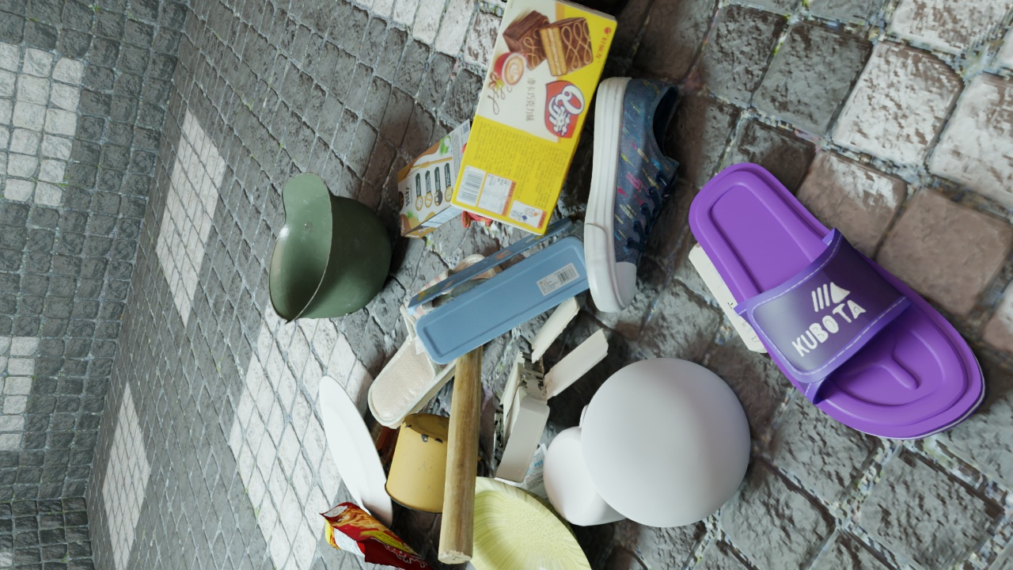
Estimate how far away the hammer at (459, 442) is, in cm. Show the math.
Edges: (468, 352), (453, 565)
Actual span across the line of sight ≈ 22.8 cm
Span in pixels = √((468 − 453)² + (565 − 352)²) = 214 px
Focal length ≈ 730 px
Distance = focal length × actual span / span in pixels = 730 × 22.8 / 214 = 77.8 cm
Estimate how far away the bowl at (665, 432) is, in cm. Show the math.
Edges: (580, 442), (750, 442)
Actual span across the line of sight ≈ 14.8 cm
Span in pixels = 750 − 580 = 170 px
Distance = focal length × actual span / span in pixels = 730 × 14.8 / 170 = 63.6 cm
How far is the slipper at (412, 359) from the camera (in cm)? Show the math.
Edges: (464, 258), (395, 429)
Actual span across the line of sight ≈ 23.6 cm
Span in pixels = √((464 − 395)² + (429 − 258)²) = 184 px
Distance = focal length × actual span / span in pixels = 730 × 23.6 / 184 = 93.6 cm
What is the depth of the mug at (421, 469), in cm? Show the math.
Edges: (422, 412), (413, 509)
Actual span across the line of sight ≈ 12.2 cm
Span in pixels = √((422 − 413)² + (509 − 412)²) = 97 px
Distance = focal length × actual span / span in pixels = 730 × 12.2 / 97 = 91.8 cm
